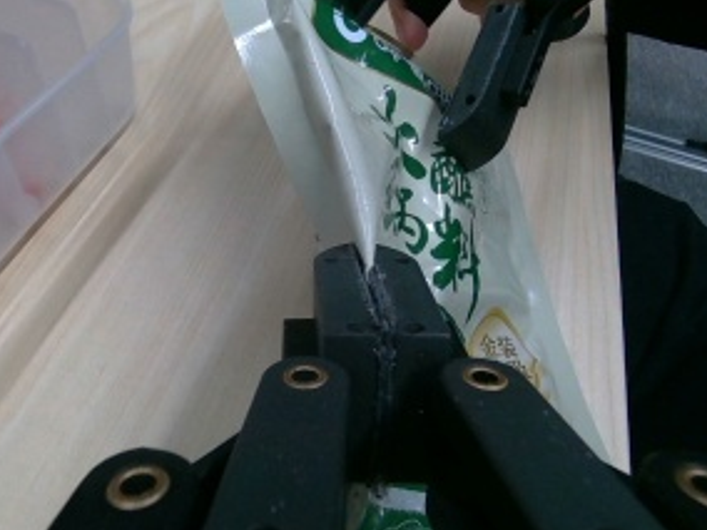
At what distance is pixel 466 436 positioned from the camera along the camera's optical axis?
66 millimetres

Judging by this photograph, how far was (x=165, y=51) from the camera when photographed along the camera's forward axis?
0.879ft

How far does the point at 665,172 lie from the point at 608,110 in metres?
1.096

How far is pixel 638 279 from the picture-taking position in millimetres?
309

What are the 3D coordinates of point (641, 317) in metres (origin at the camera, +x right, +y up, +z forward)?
(0.151, -0.027, 0.297)

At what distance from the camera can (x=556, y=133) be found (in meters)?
0.270

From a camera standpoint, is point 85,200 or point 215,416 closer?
point 215,416

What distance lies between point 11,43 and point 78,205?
2.56 inches

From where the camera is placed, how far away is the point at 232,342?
0.181 metres

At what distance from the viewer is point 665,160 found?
1.251 metres

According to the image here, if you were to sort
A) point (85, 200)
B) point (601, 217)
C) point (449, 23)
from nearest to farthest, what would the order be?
point (85, 200) → point (601, 217) → point (449, 23)

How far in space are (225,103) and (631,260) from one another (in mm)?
239

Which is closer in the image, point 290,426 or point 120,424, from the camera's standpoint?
point 290,426

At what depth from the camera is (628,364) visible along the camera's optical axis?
283 millimetres

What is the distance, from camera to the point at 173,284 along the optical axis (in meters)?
0.190

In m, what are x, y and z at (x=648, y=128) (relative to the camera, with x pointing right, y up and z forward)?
(0.707, 0.331, 1.345)

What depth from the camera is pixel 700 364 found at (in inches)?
10.78

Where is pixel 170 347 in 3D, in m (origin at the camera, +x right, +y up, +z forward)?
(-0.061, -0.027, 0.176)

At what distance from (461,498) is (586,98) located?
0.892ft

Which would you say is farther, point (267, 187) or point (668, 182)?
point (668, 182)

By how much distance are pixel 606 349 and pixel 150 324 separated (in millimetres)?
162

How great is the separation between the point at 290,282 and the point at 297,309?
12mm

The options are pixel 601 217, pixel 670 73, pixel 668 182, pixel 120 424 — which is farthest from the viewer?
pixel 670 73
